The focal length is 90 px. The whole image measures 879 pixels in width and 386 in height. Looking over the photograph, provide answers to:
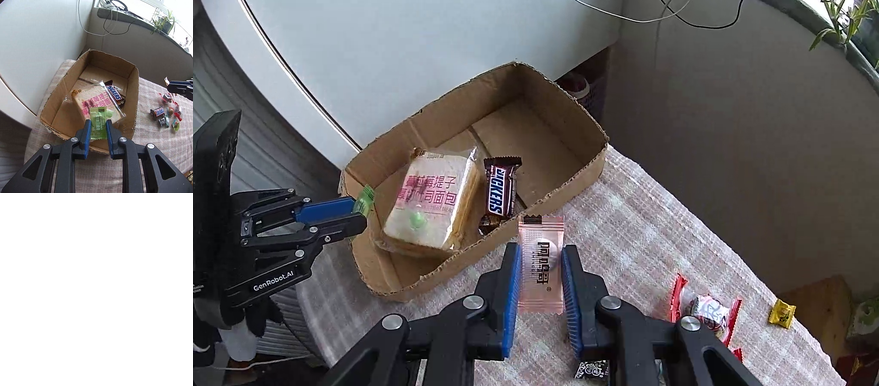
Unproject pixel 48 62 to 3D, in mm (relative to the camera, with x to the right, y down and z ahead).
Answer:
(-137, -96, 221)

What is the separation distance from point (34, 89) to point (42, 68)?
0.057 metres

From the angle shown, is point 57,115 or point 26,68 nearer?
point 26,68

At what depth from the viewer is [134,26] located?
42.8 cm

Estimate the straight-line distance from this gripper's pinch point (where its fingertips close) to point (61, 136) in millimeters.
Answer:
67

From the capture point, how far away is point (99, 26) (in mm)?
480

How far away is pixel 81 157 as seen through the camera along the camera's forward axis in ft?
0.212

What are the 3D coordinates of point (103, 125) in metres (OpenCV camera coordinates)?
(0.010, 0.039, 0.119)

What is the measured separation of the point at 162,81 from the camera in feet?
2.472

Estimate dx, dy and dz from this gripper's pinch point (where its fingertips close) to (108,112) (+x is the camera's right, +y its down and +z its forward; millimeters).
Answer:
(21, -7, 43)

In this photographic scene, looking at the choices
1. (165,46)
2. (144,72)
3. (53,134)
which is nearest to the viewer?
(53,134)

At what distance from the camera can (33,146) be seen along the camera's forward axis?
0.154 meters

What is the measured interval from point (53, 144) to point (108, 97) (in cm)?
16.6

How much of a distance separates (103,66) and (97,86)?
12.3 centimetres

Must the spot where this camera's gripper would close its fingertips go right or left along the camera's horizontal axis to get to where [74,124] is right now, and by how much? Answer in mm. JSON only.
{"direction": "left", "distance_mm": 54}

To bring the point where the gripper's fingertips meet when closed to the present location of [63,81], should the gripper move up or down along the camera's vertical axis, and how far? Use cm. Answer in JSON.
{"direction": "up", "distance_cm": 7.1}

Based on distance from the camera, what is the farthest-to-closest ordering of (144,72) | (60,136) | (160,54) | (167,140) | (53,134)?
(144,72) → (160,54) → (167,140) → (53,134) → (60,136)

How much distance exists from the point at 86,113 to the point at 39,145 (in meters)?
0.140

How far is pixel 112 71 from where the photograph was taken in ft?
1.003

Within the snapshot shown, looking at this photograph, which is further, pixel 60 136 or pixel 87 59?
pixel 87 59

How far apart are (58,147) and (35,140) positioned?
0.523 feet

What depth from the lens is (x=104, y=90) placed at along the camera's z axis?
0.678 feet

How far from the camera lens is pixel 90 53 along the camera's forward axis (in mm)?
272

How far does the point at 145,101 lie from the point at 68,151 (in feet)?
0.945

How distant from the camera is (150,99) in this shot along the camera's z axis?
11.25 inches

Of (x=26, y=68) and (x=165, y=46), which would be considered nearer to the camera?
(x=26, y=68)

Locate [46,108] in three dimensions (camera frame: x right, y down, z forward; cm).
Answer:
(-9.6, 2.2, 15.7)
